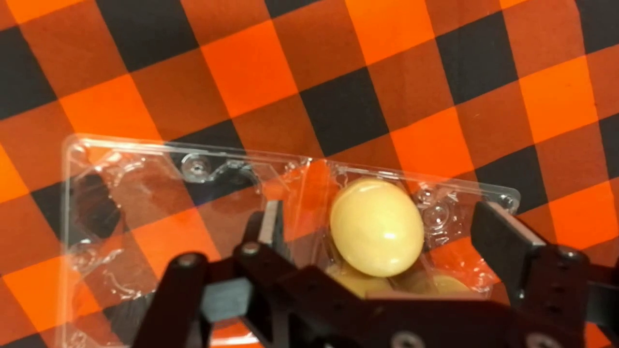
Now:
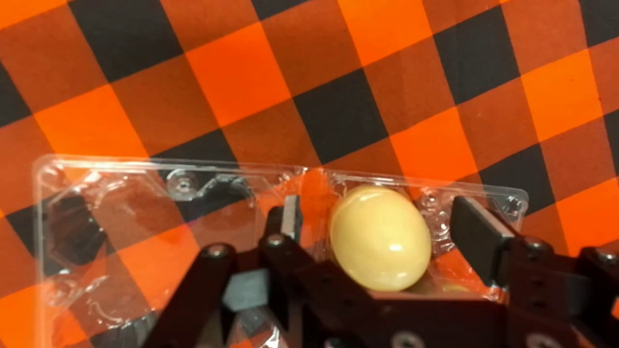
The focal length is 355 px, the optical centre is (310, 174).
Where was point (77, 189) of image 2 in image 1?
[98, 168]
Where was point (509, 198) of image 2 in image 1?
[502, 196]
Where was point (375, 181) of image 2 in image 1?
[375, 173]
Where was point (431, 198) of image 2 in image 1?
[427, 192]
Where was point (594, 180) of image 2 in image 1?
[587, 182]
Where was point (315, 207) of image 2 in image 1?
[317, 195]
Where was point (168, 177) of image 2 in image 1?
[183, 160]
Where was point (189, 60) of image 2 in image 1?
[204, 54]
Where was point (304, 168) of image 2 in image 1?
[309, 158]
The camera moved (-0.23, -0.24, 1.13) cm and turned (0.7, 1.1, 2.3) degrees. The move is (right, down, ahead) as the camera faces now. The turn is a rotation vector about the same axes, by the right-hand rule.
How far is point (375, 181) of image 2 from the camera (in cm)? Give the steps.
Match in image 1: (375, 173)
Lens distortion: small
Corrected for the turn = (375, 173) rotated by (-0.7, -1.1, -2.3) degrees = (368, 175)
Parallax in x = 368 - 375 = -7 px, too small to triangulate
Estimated depth ≈ 19.8 cm
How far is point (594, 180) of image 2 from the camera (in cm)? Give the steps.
Match in image 1: (587, 182)
Lens distortion: small
Corrected for the turn = (587, 182) rotated by (-0.7, -1.1, -2.3) degrees = (576, 175)
Parallax in x = 576 - 594 = -18 px
Pixels from centre = 576 - 310 = 266 px
Depth = (focal length * move right - pixels from centre * move ahead) / parallax = (355 * (-0.23) - 266 * 1.13) / (-18) = (-81.65 - 300.58) / (-18) = -382.23 / (-18) = 21.2 cm
